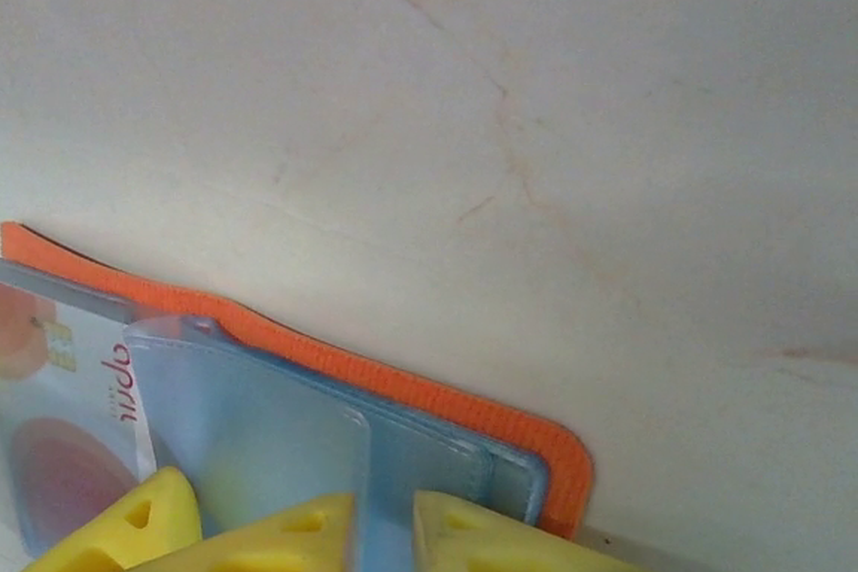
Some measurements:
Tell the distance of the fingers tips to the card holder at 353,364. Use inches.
roughly 1.0in

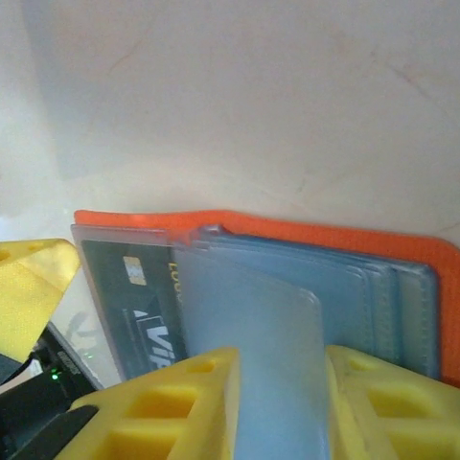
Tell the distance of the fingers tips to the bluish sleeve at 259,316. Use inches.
roughly 0.8in

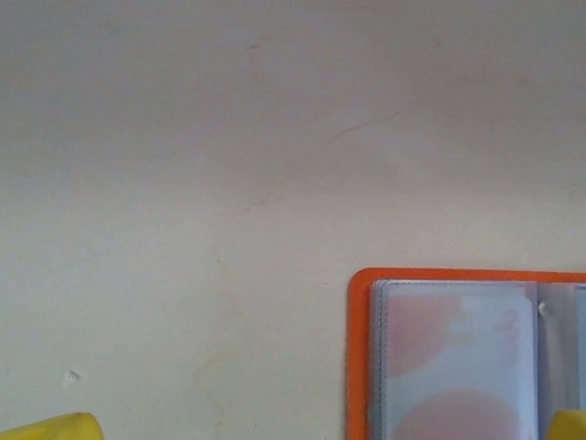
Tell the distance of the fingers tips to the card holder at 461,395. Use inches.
roughly 3.4in

